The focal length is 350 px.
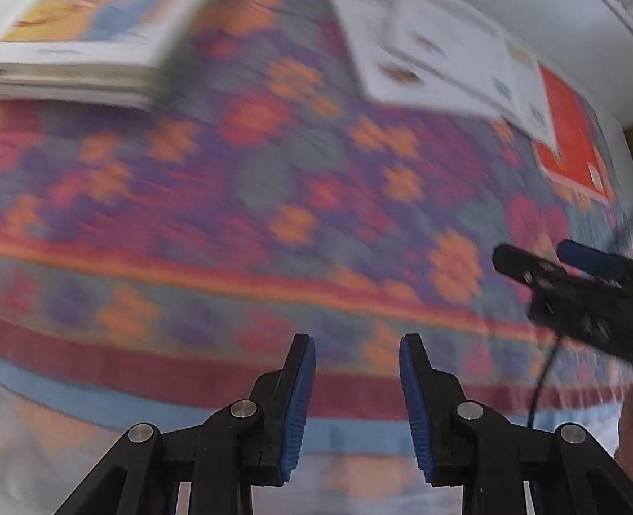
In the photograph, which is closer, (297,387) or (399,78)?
(297,387)

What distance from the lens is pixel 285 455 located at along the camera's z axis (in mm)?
73

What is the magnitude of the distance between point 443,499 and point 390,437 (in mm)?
69

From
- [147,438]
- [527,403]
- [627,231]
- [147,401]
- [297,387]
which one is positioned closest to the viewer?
[147,438]

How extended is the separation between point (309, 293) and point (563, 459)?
16.5 cm

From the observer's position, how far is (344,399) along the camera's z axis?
191mm

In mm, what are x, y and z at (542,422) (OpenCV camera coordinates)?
(192, 145, 233)

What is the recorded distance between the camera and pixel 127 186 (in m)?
0.184

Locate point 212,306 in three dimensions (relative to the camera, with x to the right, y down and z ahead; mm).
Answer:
(-57, 26, 184)

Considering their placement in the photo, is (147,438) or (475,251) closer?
(147,438)

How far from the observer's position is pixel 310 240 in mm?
215

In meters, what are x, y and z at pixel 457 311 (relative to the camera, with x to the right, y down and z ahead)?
(0.101, 0.039, 0.236)

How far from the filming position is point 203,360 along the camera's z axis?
173 millimetres

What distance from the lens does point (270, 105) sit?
234 millimetres

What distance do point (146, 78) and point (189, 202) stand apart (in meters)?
0.082

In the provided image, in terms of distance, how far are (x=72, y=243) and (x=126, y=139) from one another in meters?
0.073

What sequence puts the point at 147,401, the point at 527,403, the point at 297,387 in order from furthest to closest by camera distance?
the point at 527,403
the point at 147,401
the point at 297,387

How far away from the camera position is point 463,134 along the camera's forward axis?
294mm

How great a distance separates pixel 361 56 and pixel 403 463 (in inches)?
12.68

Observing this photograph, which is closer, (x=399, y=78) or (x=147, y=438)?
(x=147, y=438)

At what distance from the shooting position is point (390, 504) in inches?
6.96

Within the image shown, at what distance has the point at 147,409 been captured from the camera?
155 mm

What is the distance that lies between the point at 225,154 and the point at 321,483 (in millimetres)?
206
